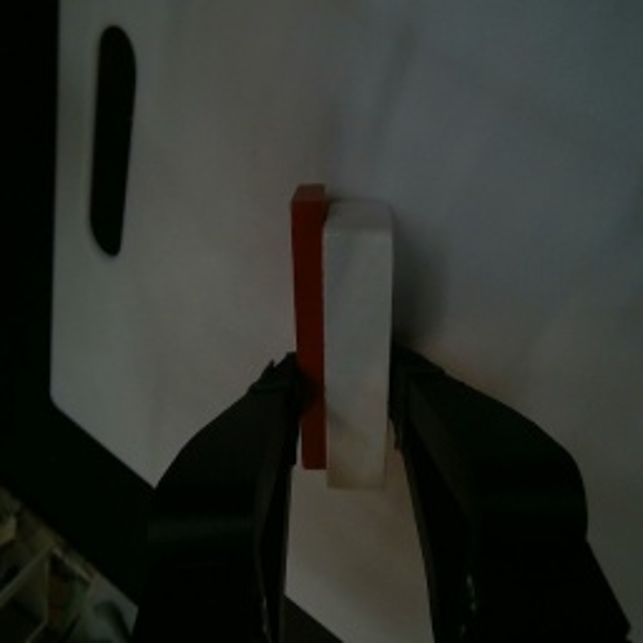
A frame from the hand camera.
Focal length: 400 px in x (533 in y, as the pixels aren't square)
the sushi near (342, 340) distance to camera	5 inches
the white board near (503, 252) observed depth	5 inches
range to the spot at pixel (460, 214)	5 inches
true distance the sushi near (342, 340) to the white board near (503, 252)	2 inches
